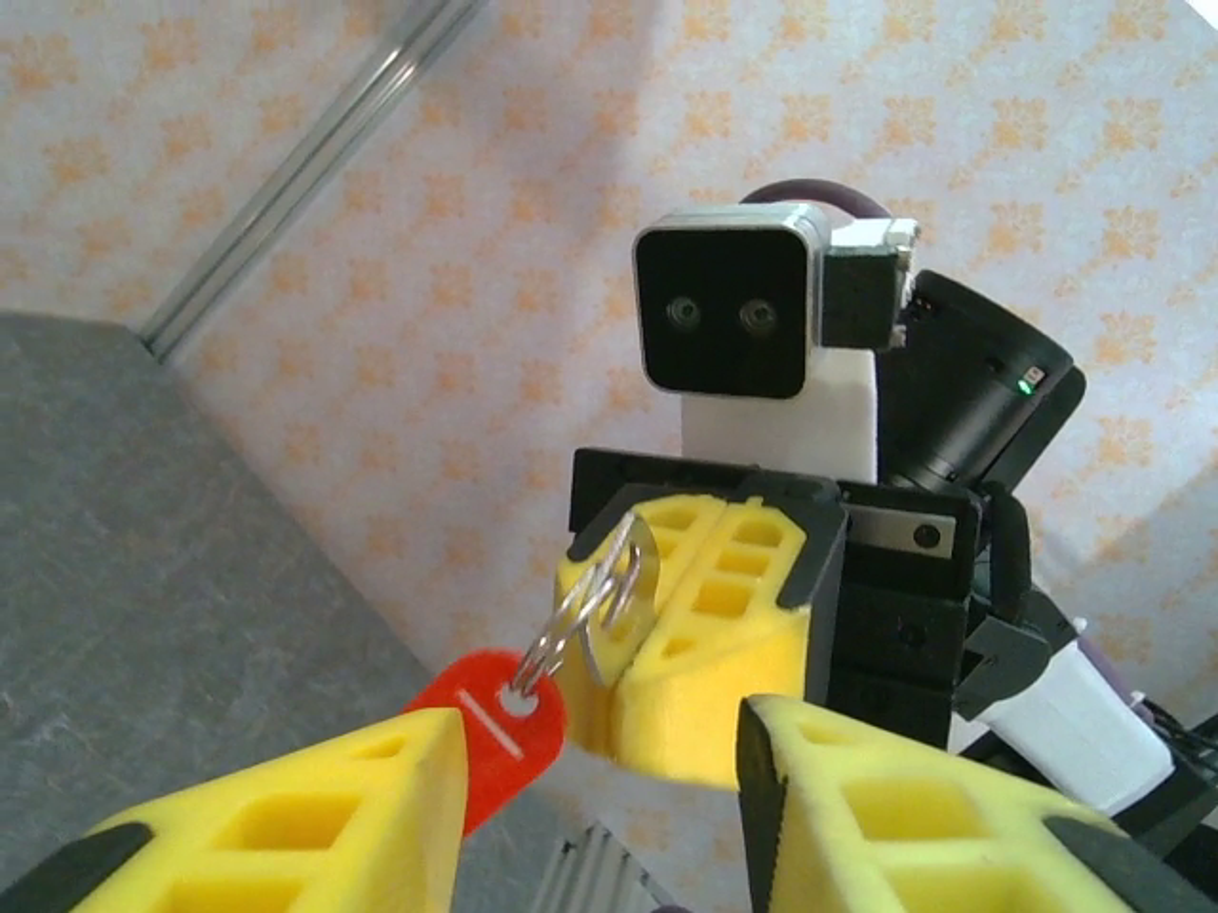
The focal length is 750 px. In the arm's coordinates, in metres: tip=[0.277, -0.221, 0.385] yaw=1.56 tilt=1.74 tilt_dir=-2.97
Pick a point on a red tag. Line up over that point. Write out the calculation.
Red tag: pixel (499, 735)
Where the gripper would land: below the picture
Gap right in the picture: about -0.007 m
Gap up in the picture: about 0.008 m
Picture right, in the arm's axes = (cos(yaw), sin(yaw)) = (cos(1.56), sin(1.56)) = (0.011, 1.000)
Picture up, in the arm's axes = (-sin(yaw), cos(yaw)) = (-1.000, 0.011)
Move = gap right * picture right + gap up * picture up = -0.007 * (0.011, 1.000) + 0.008 * (-1.000, 0.011) = (-0.008, -0.007) m
Goal = tip + move = (0.277, -0.221) + (-0.008, -0.007) = (0.269, -0.228) m
Distance to move = sqrt((-0.008)^2 + (-0.007)^2) = 0.011 m
Lined up before moving (within 0.02 m)? 0.011 < 0.02, so yes
